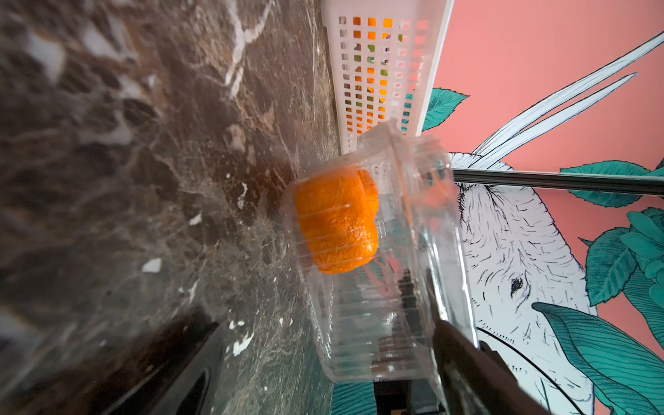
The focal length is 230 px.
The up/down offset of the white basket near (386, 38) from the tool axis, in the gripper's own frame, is 11.6 centimetres up.
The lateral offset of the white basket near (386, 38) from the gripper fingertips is 5.4 centimetres to the right.
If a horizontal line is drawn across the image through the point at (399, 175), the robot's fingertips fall below it.
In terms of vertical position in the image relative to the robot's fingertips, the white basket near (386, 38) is further up.
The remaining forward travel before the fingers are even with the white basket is 18.5 centimetres.
